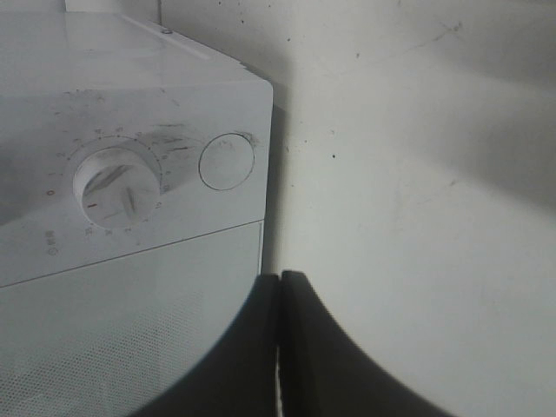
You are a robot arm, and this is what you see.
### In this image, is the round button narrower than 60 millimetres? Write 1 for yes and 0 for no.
1

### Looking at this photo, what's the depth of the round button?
approx. 251 millimetres

